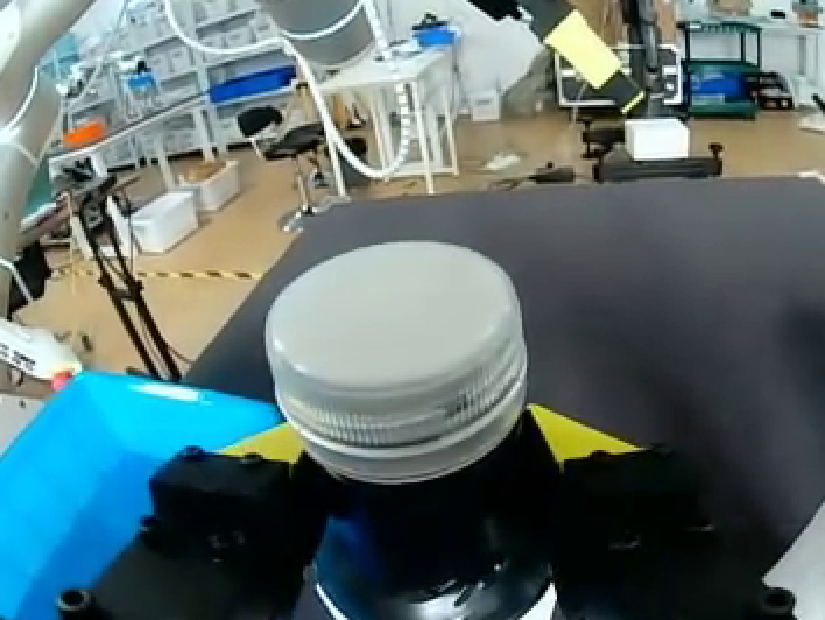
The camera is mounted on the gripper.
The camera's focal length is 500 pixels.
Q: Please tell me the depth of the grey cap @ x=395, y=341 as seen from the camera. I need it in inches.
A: 3.0 in from the camera.
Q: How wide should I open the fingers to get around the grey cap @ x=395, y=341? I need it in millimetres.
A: Best guess: 41 mm.
